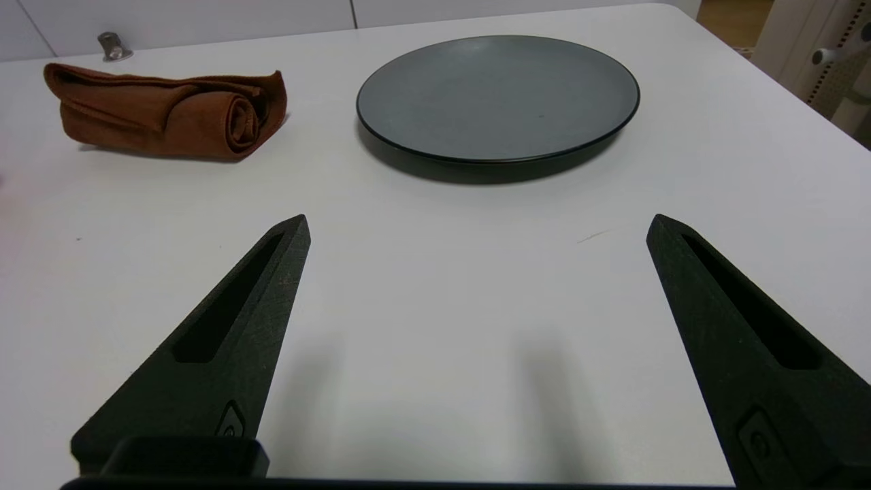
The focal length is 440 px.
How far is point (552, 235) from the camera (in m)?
0.27
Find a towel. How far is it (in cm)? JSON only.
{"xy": [167, 111], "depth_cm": 34.2}
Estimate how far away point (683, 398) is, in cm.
18.9
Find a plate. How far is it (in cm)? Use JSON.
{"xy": [499, 96], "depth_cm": 39.6}
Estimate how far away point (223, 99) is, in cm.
33.9
